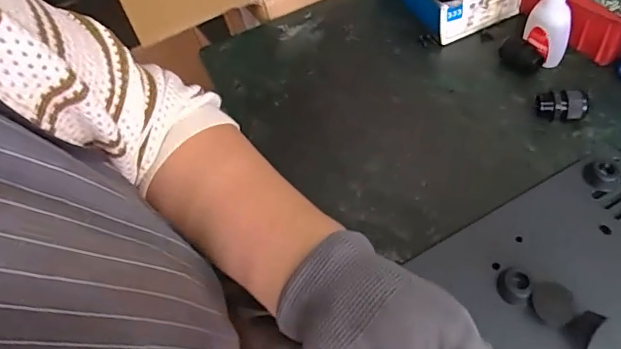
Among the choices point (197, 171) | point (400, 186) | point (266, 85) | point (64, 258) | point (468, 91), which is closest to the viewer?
point (64, 258)

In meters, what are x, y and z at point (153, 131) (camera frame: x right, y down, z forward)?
(-0.096, -0.028, 0.298)

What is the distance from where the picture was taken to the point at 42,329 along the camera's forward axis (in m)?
0.185

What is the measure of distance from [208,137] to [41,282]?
0.493 ft

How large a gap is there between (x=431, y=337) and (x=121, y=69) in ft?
0.729

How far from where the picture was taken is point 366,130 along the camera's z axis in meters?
0.414

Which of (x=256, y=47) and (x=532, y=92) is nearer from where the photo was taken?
(x=532, y=92)

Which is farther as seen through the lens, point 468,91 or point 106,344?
point 468,91

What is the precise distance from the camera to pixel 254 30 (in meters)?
0.520

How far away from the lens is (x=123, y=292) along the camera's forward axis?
0.685 ft

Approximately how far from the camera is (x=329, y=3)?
0.535m

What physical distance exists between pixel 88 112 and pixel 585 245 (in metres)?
0.316

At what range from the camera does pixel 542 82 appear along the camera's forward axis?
409mm

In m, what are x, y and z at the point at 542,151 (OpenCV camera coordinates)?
(0.198, -0.020, 0.366)

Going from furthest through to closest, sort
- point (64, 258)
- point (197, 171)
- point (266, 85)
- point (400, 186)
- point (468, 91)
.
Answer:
point (266, 85), point (468, 91), point (400, 186), point (197, 171), point (64, 258)

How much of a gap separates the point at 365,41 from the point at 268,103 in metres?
0.128

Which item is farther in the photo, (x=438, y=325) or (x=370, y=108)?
(x=370, y=108)

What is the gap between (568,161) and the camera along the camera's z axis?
349 millimetres

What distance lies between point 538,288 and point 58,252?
0.867 feet

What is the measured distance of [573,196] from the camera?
1.061ft

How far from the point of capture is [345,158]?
39.9cm

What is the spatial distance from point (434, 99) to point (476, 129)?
0.174 ft

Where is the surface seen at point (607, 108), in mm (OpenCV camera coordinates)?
(265, -59, 373)
